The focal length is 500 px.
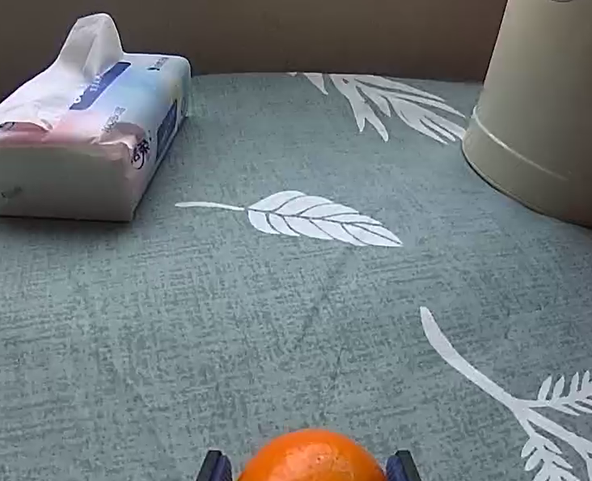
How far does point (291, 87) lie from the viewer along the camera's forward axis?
1.249 ft

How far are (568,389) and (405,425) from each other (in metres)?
0.08

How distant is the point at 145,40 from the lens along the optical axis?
1.425 feet

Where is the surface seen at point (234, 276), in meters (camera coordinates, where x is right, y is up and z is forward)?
(-0.026, -0.015, 0.209)

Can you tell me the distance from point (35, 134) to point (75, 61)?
88 millimetres

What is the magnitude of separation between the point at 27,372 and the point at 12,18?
376 mm

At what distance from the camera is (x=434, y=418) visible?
16.3 cm

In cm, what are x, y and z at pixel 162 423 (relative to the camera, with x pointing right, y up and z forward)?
(-4.5, -5.9, 15.2)

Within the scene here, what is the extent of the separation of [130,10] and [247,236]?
0.31m

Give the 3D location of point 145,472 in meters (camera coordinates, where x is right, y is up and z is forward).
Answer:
(-0.048, -0.070, 0.138)

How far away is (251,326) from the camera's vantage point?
0.19m

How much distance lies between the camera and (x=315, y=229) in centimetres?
24.0

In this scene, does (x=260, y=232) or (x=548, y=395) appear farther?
(x=260, y=232)

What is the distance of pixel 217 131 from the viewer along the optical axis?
12.64 inches

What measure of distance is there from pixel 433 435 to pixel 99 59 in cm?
26.7

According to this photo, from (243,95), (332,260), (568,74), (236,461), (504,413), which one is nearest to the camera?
(236,461)

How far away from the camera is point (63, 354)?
16.8 cm

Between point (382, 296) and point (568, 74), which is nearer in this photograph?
point (382, 296)

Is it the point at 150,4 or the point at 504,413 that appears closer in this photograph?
the point at 504,413

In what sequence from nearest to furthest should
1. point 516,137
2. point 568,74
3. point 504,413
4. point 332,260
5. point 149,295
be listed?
1. point 504,413
2. point 149,295
3. point 332,260
4. point 568,74
5. point 516,137

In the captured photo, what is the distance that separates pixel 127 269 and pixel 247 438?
0.317 feet

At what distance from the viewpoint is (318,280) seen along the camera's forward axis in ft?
0.69

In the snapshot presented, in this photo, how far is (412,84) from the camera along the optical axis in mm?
422
